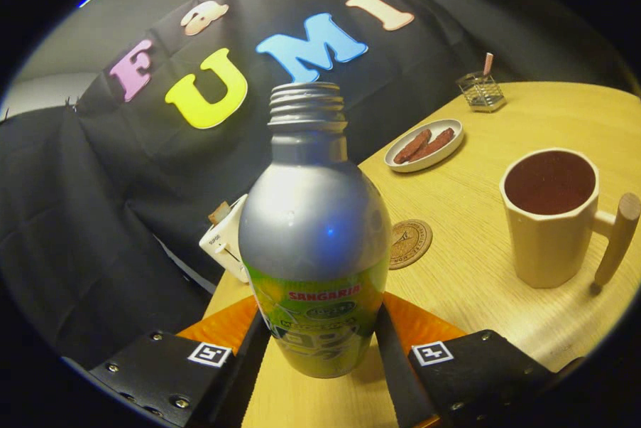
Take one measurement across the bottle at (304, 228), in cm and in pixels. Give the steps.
Physical size ≈ 5.8 cm
Edge pixels: (239, 223), (389, 235)
Size in pixels = √((389 − 239)² + (235 − 223)²) = 150 px
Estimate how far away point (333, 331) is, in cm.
9.0
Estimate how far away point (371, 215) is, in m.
0.083
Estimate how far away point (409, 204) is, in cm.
38.7
